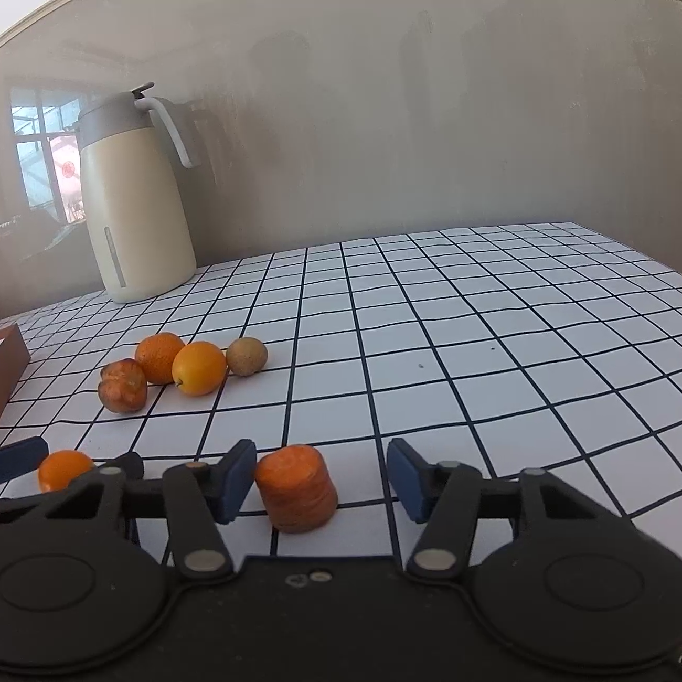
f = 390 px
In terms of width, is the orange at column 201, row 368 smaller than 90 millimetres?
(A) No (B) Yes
(B)
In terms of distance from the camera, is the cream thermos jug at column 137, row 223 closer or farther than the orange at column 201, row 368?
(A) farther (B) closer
(A)
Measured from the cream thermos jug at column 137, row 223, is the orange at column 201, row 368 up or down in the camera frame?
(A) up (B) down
(B)
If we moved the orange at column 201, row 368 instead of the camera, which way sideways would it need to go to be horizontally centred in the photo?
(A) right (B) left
(A)
